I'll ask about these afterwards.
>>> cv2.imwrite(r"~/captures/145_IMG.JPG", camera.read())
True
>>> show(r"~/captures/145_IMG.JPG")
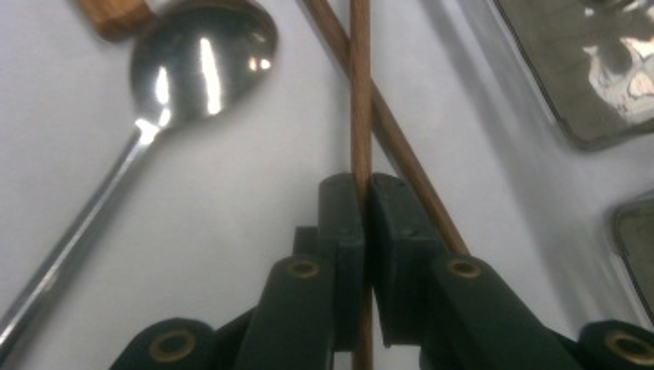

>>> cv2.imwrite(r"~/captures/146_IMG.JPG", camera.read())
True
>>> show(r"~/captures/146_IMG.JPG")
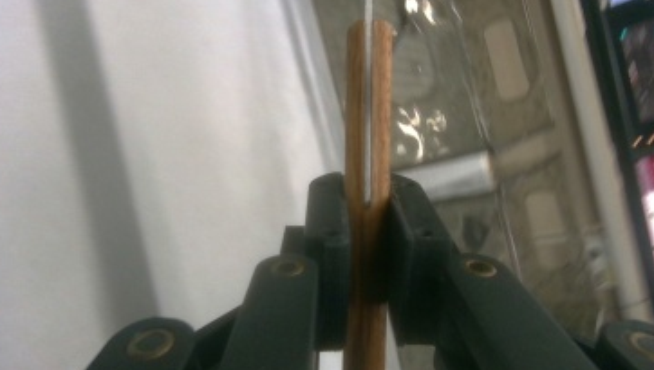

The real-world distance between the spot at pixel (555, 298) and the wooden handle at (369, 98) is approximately 40 cm.
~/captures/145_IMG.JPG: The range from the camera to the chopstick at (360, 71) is 12 cm.
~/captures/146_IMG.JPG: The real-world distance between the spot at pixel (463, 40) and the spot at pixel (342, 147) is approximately 27 cm.
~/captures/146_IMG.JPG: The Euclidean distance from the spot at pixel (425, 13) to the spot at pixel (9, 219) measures 33 cm.
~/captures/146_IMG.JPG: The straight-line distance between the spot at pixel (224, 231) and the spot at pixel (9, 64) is 8 cm.
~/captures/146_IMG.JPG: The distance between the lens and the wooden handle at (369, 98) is 9 cm.
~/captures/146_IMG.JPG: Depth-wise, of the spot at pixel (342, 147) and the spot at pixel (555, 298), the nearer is the spot at pixel (342, 147).
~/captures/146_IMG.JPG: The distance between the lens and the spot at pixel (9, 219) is 10 cm.
